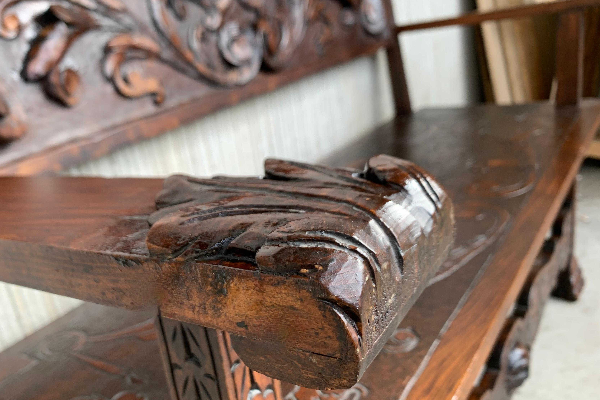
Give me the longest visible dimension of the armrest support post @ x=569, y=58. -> ~0.25 m
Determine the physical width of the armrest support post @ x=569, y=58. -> ~0.07 m
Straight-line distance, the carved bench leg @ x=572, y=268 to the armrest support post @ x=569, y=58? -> ~0.56 m
